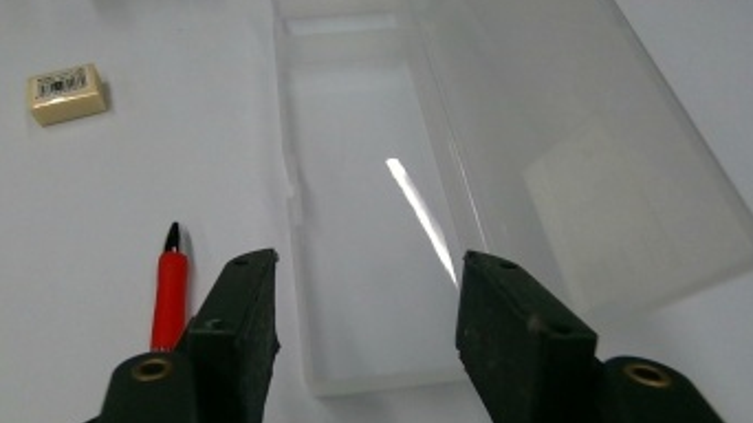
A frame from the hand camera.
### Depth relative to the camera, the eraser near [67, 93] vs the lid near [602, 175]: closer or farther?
farther

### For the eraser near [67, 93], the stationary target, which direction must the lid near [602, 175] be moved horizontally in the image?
left

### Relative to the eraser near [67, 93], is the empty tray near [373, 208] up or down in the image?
down

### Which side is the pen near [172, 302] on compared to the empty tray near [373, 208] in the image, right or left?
left

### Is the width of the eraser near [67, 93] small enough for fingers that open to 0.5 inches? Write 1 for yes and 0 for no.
0

